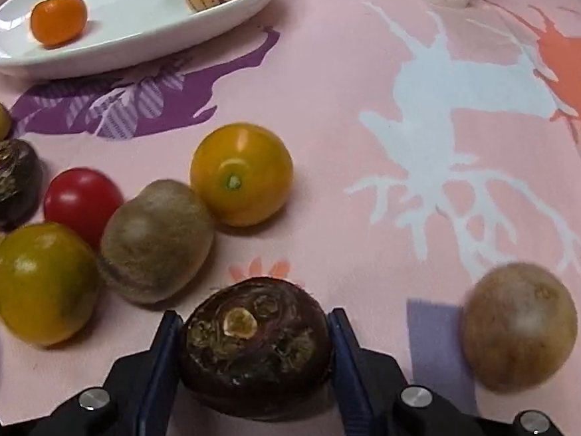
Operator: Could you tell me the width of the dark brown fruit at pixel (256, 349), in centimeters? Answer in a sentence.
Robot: From the image, the width of the dark brown fruit at pixel (256, 349) is estimated at 4.2 cm.
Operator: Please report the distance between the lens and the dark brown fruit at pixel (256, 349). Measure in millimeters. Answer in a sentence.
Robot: From where the picture was taken, the dark brown fruit at pixel (256, 349) is about 97 mm away.
